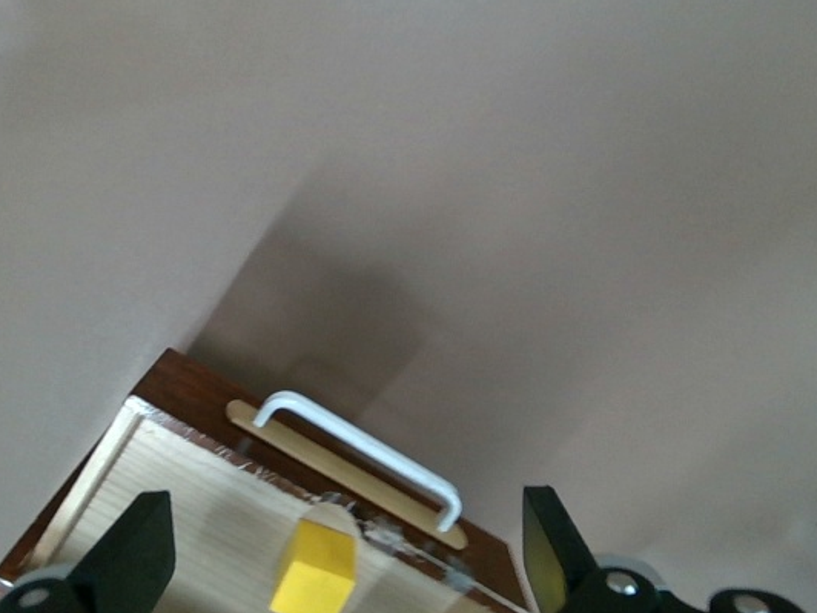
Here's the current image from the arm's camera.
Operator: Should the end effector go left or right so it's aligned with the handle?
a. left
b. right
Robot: a.
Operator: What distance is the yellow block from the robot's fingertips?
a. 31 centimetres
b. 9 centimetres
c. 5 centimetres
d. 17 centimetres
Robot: a.
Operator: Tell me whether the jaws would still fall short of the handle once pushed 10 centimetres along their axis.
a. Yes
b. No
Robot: a.
